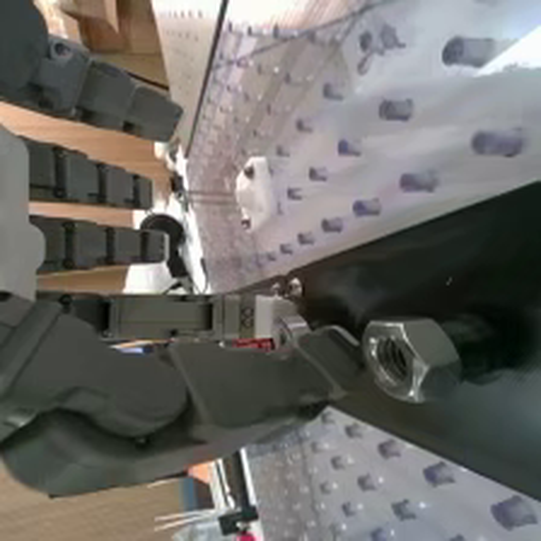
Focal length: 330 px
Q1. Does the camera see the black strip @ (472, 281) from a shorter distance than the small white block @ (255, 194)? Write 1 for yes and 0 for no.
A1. 1

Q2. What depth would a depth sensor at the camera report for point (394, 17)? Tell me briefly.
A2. Around 3.8 in.

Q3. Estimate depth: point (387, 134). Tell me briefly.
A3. Point (387, 134) sits about 4.2 in away.

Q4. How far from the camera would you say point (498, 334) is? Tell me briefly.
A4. About 3.0 in.

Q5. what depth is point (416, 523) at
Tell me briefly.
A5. Roughly 5.1 in from the viewpoint.

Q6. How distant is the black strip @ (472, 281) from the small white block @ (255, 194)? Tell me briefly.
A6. Straight line: 5.4 in.

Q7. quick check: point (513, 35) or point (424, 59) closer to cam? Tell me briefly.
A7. Should be point (513, 35).

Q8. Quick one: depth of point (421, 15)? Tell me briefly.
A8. That's 3.5 in.

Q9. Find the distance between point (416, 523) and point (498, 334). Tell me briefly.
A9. They're about 3.9 in apart.

